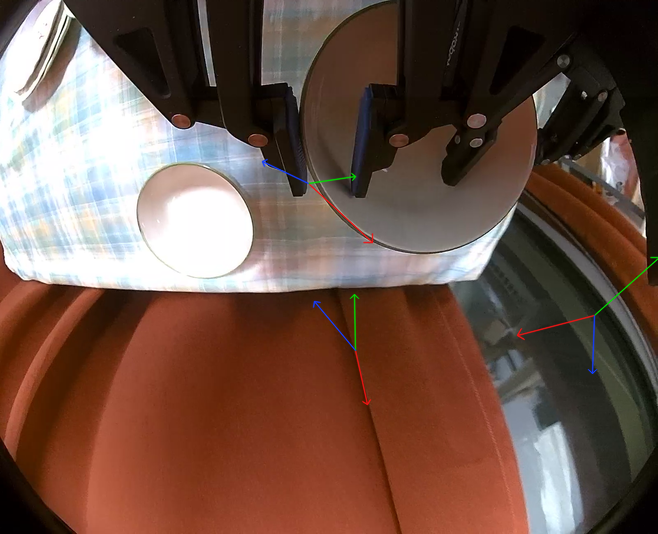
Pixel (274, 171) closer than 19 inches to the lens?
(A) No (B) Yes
(B) Yes
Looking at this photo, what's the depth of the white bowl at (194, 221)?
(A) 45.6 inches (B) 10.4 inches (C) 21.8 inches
(B) 10.4 inches
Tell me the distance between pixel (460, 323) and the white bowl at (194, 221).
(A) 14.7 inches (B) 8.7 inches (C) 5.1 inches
(A) 14.7 inches
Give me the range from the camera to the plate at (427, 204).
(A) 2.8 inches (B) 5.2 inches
(B) 5.2 inches
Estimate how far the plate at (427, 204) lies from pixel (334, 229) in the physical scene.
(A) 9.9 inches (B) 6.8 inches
(B) 6.8 inches
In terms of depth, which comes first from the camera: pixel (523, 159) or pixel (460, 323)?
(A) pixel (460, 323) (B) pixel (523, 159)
(B) pixel (523, 159)
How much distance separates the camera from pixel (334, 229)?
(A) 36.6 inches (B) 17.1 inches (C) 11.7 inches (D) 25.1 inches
(C) 11.7 inches
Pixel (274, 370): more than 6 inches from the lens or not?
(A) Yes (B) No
(A) Yes
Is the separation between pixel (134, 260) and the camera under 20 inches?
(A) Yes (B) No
(A) Yes
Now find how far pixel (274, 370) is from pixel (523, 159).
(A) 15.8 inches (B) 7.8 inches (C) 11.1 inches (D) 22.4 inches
(C) 11.1 inches
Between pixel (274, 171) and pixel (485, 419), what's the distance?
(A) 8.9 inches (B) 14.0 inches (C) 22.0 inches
(B) 14.0 inches
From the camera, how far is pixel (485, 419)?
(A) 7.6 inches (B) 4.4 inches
(A) 7.6 inches
